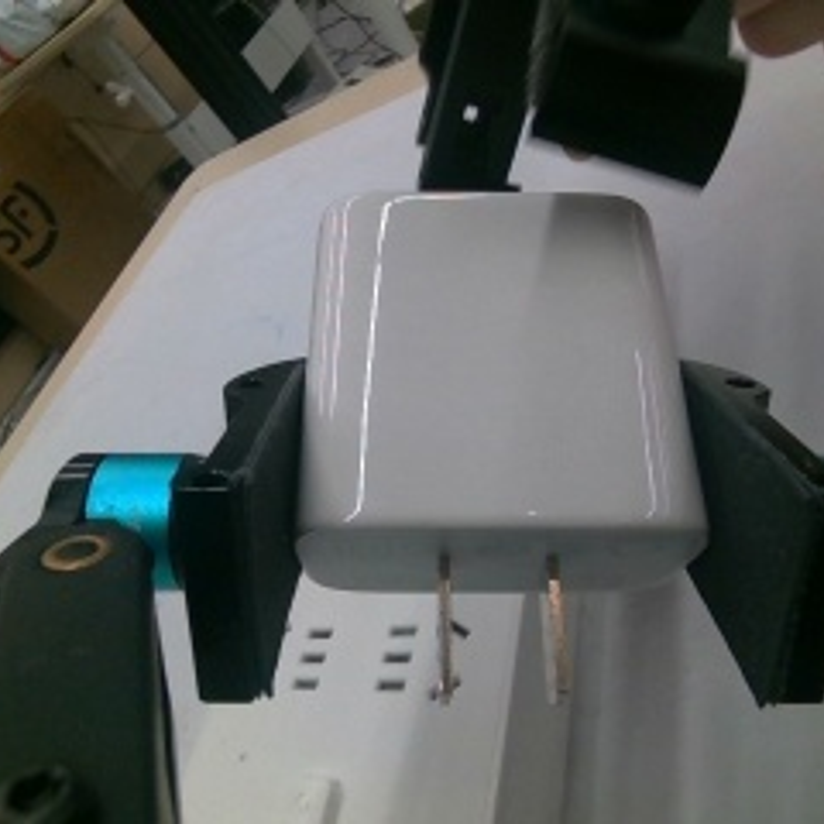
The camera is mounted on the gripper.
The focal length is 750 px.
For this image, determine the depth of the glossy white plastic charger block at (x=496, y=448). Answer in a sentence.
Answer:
The depth of the glossy white plastic charger block at (x=496, y=448) is 8.8 cm.
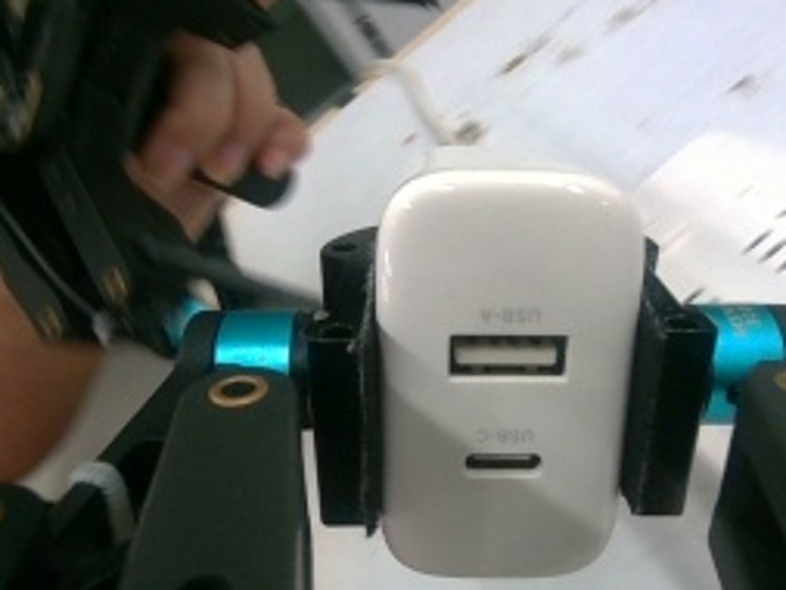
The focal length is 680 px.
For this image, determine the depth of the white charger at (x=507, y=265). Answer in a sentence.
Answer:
The depth of the white charger at (x=507, y=265) is 8.8 cm.
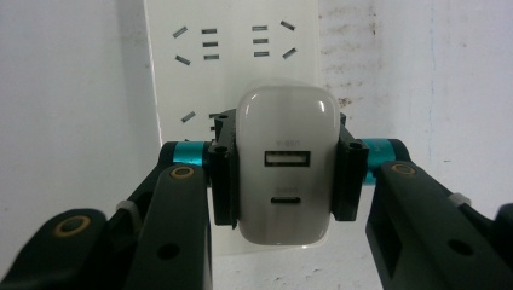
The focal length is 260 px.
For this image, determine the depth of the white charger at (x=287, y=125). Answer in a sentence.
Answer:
The depth of the white charger at (x=287, y=125) is 8.8 cm.
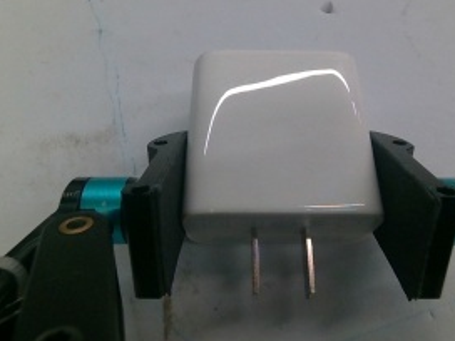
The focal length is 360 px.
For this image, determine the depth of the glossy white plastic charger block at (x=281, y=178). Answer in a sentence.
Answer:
The depth of the glossy white plastic charger block at (x=281, y=178) is 8.3 cm.
